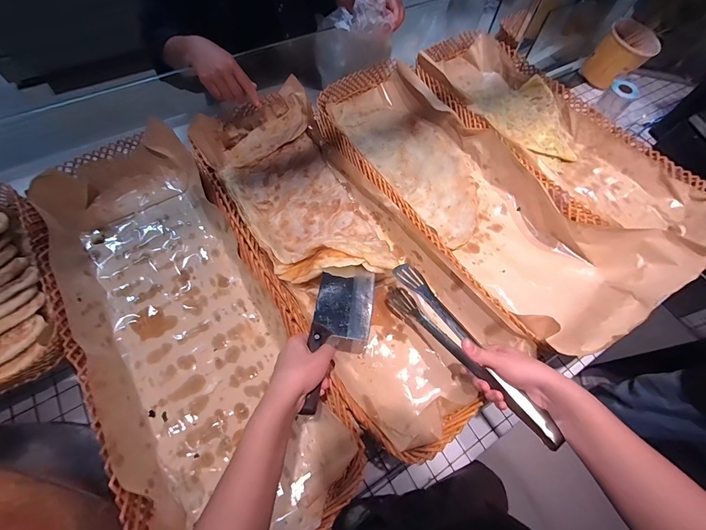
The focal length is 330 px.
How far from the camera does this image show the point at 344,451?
1.610 ft

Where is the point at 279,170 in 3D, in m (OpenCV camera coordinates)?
(-0.171, -0.219, 0.754)

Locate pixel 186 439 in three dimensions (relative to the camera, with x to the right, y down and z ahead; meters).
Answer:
(-0.267, 0.278, 0.520)

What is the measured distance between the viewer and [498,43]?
98.4 centimetres

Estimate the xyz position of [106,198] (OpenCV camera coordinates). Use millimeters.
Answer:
(-524, -141, 691)

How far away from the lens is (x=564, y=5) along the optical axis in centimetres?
123.4

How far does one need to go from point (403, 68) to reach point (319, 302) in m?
0.723

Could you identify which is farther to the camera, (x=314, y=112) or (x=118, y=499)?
(x=314, y=112)

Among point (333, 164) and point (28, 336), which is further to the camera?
point (333, 164)

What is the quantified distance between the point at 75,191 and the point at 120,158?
10.8 cm

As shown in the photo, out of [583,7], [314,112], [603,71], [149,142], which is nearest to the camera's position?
[149,142]

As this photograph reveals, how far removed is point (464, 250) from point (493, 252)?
6.6 centimetres

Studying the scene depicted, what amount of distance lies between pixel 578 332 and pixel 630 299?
11.6 centimetres

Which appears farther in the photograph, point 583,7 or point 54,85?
point 54,85

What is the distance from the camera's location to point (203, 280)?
2.087 ft

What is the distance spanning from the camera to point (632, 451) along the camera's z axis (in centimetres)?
35.8

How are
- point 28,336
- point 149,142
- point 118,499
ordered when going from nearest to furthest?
point 118,499 < point 28,336 < point 149,142

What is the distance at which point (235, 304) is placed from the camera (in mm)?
618

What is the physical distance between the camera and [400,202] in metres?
0.672

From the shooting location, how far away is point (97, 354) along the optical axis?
0.510m

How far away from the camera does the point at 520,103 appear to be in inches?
36.83

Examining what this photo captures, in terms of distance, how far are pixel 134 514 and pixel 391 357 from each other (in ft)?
1.399

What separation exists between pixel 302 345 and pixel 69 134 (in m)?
0.800
